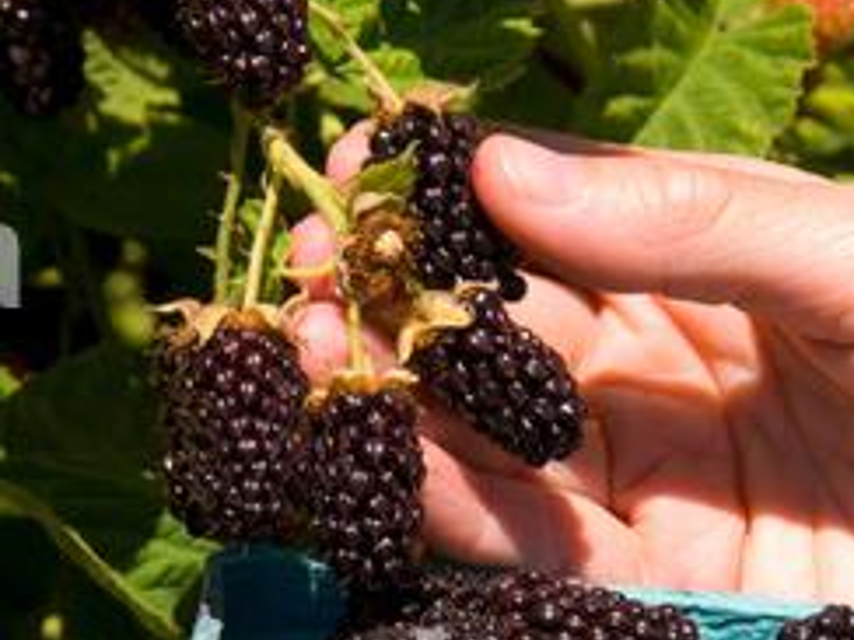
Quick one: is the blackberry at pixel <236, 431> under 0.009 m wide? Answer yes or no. no
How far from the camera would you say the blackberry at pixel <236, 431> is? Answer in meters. 0.527 m
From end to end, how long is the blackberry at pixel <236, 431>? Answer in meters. 0.032 m
